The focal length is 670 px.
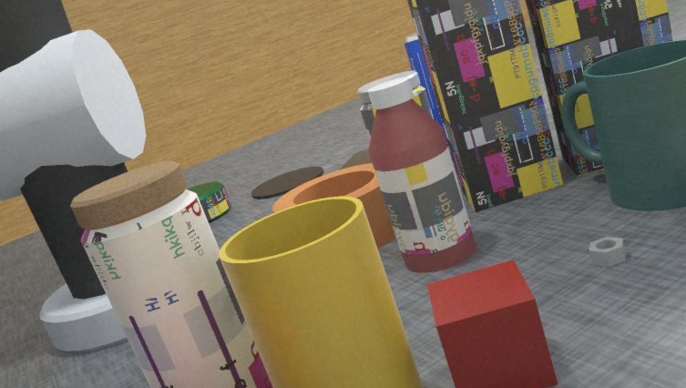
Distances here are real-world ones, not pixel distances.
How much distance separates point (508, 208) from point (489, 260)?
9.3 cm

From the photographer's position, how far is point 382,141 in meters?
0.459

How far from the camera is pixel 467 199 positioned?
0.589m

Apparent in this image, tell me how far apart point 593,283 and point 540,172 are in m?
0.176

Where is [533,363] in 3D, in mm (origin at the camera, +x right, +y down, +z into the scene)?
(89, 80, 311)

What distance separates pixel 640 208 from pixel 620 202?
0.017 meters

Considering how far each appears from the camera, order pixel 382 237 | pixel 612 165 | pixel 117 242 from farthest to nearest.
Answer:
pixel 382 237 > pixel 612 165 > pixel 117 242

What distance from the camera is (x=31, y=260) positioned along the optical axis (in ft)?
3.080

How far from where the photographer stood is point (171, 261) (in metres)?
0.327

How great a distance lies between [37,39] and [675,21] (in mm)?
964

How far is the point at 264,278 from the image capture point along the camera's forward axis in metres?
0.290

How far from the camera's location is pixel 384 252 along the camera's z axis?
541 millimetres

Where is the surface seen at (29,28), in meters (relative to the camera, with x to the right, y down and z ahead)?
(-0.240, -0.126, 0.520)

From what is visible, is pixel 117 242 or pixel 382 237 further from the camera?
pixel 382 237

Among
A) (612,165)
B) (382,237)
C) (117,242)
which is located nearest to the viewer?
(117,242)

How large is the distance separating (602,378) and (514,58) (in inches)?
11.42

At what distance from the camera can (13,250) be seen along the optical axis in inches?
41.25

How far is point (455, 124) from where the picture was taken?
53.8cm

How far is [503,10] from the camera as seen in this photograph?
51.4cm

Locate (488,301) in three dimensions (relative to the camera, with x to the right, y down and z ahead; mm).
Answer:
(69, 50, 313)

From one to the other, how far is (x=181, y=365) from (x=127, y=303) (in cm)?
4.1

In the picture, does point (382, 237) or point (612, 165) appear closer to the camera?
point (612, 165)
